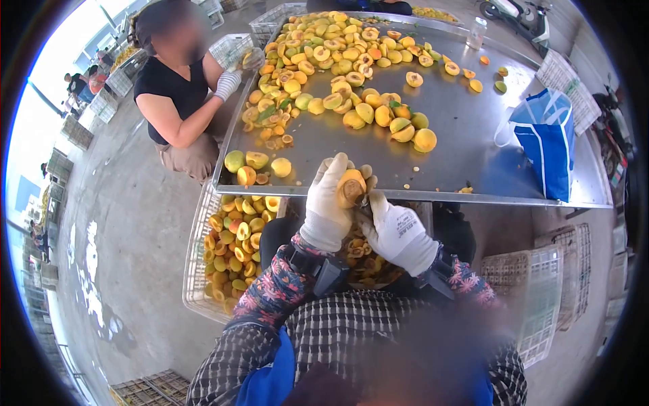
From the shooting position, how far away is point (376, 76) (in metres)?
0.656

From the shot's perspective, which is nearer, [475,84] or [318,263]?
[318,263]

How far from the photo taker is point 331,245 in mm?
298

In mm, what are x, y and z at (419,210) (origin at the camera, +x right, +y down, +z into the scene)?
(327, 38, 657)

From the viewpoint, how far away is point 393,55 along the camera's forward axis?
635 millimetres

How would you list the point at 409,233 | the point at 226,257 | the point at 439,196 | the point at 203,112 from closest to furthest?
the point at 409,233, the point at 439,196, the point at 203,112, the point at 226,257

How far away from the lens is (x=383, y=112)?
524mm

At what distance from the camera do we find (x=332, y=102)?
0.564 m

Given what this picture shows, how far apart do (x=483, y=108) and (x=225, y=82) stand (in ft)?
3.096

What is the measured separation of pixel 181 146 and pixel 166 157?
0.948 ft

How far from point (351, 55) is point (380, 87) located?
17.4 centimetres

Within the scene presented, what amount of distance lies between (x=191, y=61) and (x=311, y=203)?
77.8 cm

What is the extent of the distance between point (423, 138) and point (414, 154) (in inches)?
2.69

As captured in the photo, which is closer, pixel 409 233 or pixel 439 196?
pixel 409 233

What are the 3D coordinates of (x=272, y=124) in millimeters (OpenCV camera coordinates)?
(-162, -235, 607)

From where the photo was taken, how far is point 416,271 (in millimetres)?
285

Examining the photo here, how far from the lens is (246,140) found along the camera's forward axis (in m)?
0.659

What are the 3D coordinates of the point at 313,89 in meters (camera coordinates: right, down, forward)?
(-0.037, -0.405, 0.692)

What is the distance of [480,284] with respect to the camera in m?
0.257

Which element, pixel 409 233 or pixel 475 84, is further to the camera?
pixel 475 84

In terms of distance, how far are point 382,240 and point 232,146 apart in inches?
20.45

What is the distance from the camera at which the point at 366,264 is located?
1.969ft

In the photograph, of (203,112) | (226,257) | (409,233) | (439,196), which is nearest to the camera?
(409,233)
